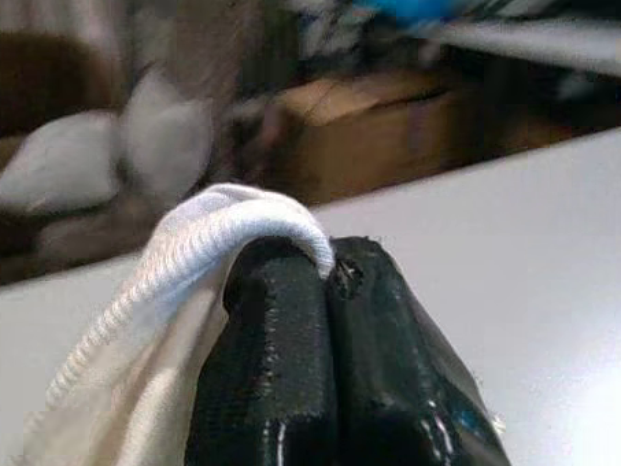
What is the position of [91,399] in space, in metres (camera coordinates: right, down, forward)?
(-0.037, 0.029, 0.094)

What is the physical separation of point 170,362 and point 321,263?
0.094 feet

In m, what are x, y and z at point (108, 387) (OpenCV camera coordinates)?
(-0.034, 0.026, 0.092)

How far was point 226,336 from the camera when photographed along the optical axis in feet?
0.242

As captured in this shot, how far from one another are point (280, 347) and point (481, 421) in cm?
2.4

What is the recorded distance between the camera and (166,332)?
90mm

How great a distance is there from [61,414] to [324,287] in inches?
2.15

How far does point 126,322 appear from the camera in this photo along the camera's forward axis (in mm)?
89

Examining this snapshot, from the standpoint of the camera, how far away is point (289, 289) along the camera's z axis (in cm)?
7.7

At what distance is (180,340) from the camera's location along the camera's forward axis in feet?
0.292

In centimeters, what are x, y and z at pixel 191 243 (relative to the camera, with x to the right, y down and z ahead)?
(-1.9, 0.2, 8.7)

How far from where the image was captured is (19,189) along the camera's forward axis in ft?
2.952

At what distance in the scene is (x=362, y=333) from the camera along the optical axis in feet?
0.227

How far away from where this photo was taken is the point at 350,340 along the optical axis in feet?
0.227

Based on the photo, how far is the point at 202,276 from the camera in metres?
0.089
